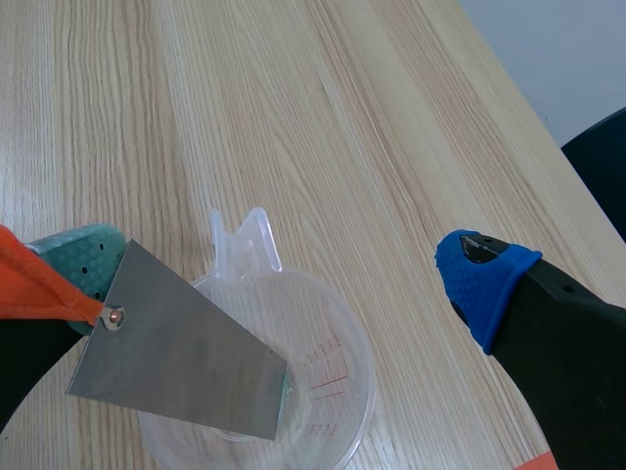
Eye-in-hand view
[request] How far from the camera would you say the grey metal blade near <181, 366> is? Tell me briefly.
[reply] The distance from the camera to the grey metal blade near <181, 366> is 14.5 cm.
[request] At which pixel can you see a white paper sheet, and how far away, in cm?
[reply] I can't see the white paper sheet here.
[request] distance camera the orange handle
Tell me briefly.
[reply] The camera sees the orange handle at a depth of 7.7 cm.
